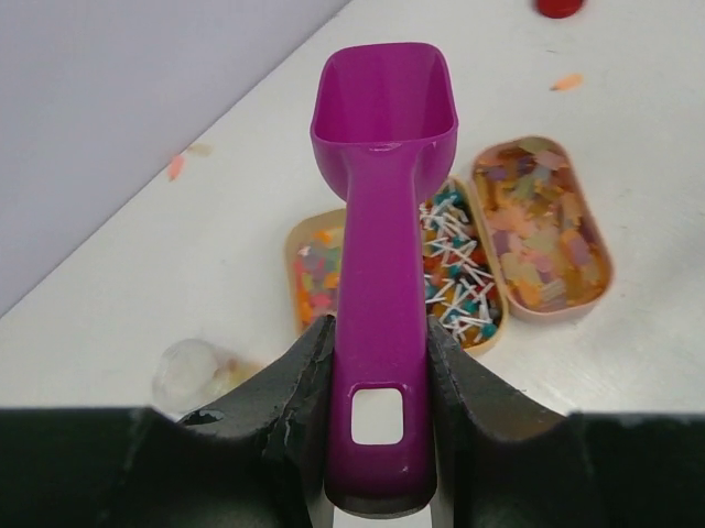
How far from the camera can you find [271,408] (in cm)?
7.9

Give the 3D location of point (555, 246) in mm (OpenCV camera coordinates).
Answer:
(202, -17, 461)

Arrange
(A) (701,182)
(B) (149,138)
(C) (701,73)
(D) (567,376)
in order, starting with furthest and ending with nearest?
(B) (149,138)
(C) (701,73)
(A) (701,182)
(D) (567,376)

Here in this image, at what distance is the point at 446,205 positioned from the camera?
493 mm

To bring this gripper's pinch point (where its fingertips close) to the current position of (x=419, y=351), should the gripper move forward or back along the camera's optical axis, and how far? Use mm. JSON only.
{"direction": "back", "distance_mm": 40}

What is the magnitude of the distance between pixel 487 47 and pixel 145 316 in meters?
0.531

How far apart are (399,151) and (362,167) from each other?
0.015 meters

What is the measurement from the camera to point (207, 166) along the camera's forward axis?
640 mm

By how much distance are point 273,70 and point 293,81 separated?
1.58 inches

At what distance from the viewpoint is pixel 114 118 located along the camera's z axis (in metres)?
0.572

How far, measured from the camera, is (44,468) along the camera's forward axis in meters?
0.033

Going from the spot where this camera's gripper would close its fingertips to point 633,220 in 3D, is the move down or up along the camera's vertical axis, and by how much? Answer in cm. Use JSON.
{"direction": "up", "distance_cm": 6.4}

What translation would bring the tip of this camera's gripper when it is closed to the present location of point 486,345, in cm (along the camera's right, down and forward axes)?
(11.2, 5.5, 27.7)

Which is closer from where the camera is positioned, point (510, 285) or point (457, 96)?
point (510, 285)

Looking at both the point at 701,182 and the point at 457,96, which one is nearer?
the point at 701,182

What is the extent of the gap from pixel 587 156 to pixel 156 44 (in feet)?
1.613

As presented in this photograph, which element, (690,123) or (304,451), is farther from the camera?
(690,123)

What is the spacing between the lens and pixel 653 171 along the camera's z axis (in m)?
0.475

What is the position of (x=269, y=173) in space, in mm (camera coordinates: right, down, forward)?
(-103, -113, 608)

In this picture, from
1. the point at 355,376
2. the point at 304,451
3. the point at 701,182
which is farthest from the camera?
the point at 701,182

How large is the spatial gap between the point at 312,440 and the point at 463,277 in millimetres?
404

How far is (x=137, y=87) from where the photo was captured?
565 mm

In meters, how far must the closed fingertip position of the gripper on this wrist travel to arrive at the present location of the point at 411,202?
0.040

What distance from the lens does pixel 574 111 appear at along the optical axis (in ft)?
1.726

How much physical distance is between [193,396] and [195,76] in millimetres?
400

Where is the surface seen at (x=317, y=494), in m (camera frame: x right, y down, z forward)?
(-0.006, 0.043, 0.089)

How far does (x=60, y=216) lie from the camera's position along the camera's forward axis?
606 millimetres
